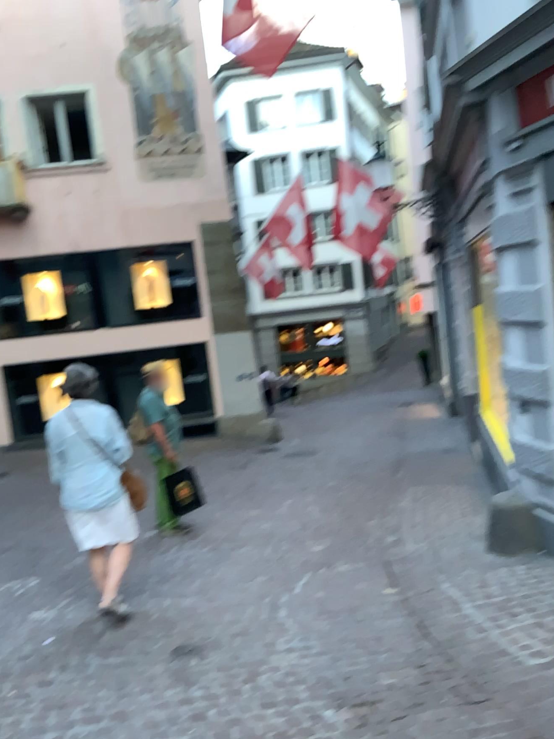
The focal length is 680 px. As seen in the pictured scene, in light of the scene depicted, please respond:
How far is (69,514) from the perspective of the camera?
4.28 m

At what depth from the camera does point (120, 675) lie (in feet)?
11.3

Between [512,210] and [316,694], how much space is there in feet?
10.7

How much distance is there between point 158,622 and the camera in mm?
4110

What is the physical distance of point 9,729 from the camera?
3.06 meters

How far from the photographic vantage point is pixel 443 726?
8.60 feet

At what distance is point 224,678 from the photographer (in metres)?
3.24

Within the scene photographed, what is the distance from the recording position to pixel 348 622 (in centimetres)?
374

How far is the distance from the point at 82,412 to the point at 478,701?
2.78 meters

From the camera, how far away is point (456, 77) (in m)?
4.51

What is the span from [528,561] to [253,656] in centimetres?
187

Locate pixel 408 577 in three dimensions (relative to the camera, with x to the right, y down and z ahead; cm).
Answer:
(82, 130, 423)

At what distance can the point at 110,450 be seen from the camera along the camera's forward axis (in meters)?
4.33

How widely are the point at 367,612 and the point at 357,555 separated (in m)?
0.81

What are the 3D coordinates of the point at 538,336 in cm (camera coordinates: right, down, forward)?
(177, -22, 458)

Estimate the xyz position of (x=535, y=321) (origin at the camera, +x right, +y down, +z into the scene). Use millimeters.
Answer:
(1754, -328, 4598)

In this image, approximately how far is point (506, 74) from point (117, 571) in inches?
154

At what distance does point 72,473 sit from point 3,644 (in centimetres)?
117
